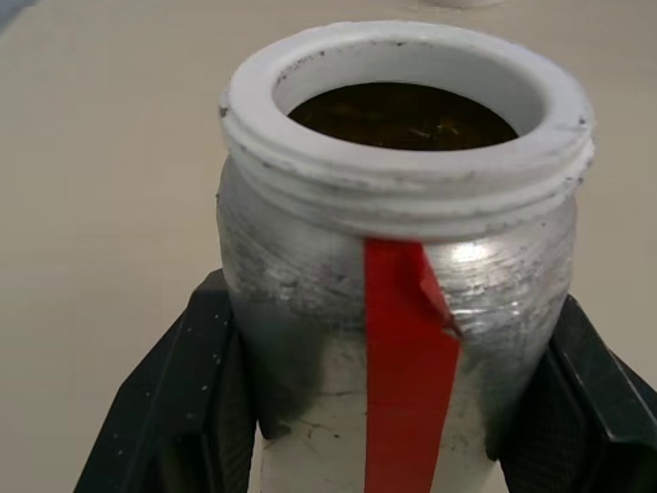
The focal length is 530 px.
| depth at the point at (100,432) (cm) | 6.0 |
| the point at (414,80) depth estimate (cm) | 7.2 |
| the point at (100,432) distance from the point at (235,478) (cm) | 2.1 |
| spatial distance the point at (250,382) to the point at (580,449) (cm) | 4.3 |
